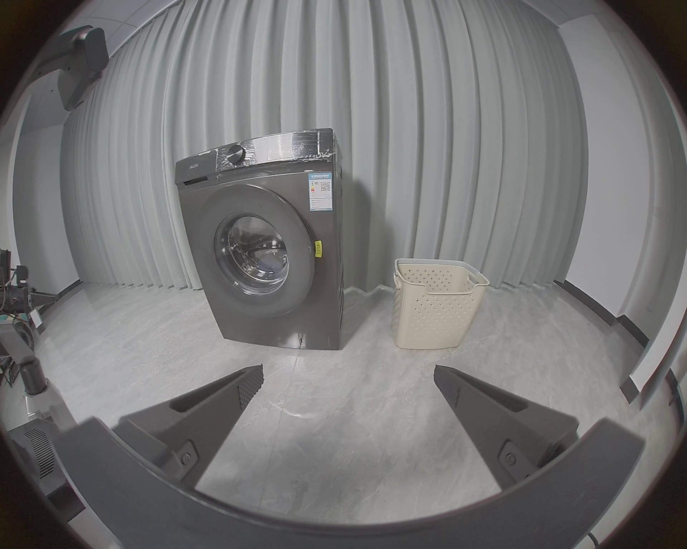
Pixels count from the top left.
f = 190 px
> Does the point at column 293, row 160 sit beyond the 46 inches mark from the camera?
nope
> Need depth of the point at column 328, row 135 from the camera.
That's 17.5 inches.
> How far does the camera sit from the point at column 224, row 151?
I'd estimate 18.2 inches.
> Which is at a greater distance from the camera, the point at column 437, row 298 or the point at column 380, row 212?
The point at column 380, row 212 sits farther back.
> I'd like the distance from the camera to the point at column 220, row 224.
About 22.2 inches from the camera.
> How far from the camera would you say the point at column 321, row 302 is?
Approximately 26.6 inches.
